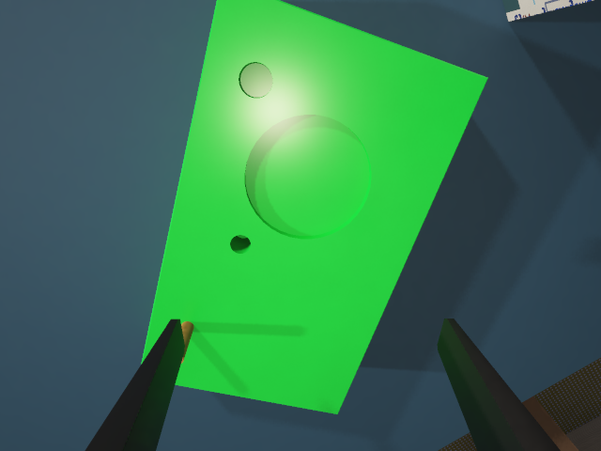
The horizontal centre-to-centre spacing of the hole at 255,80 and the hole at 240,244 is 6.9 centimeters.
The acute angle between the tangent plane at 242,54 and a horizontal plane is 0°.
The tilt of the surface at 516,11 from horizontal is 90°.
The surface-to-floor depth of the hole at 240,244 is 1.8 centimeters.
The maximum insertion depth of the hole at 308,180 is 0.4 centimeters.
